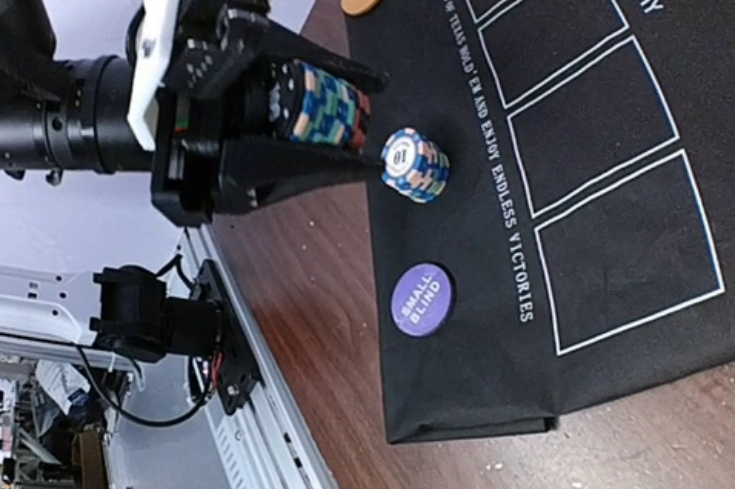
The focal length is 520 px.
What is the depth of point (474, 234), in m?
0.31
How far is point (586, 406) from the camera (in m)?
0.22
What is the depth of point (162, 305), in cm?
50.9
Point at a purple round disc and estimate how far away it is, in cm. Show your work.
Location: (423, 297)
Edge pixels: (422, 265), (422, 335)
Span in the image = 335 − 265 = 70 px
Real span ≈ 4.6 cm
Depth = focal length × real span ÷ span in the image = 520 × 4.6 ÷ 70 = 34.2 cm
